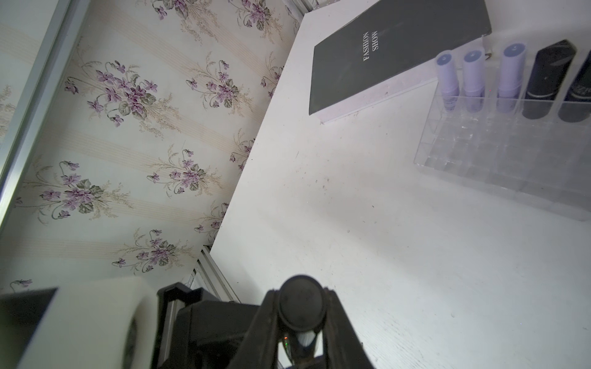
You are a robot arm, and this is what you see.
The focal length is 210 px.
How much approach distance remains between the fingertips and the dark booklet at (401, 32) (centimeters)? About 32.3 cm.
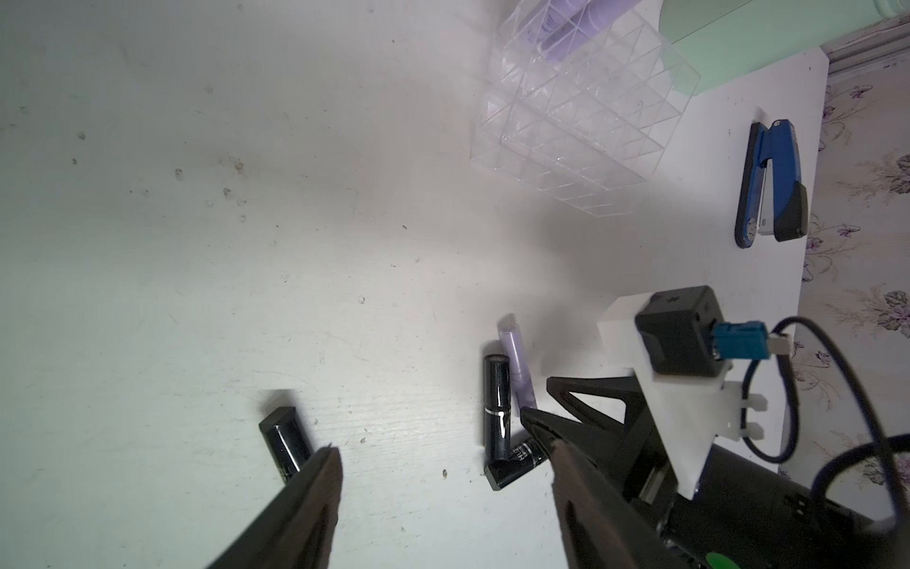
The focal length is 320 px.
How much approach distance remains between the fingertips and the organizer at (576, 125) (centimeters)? About 24.9 cm.
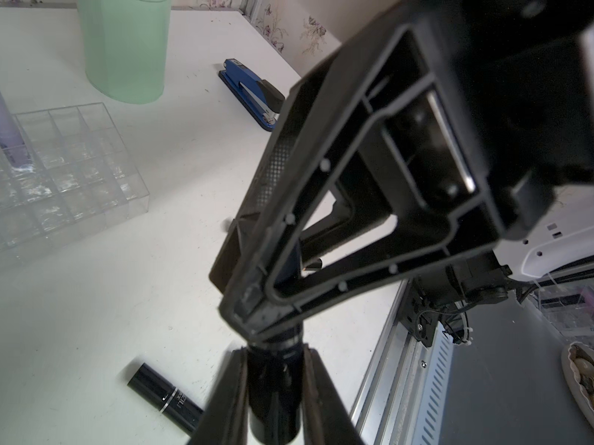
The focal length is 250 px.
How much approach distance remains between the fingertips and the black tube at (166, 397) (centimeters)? About 7.0 cm.
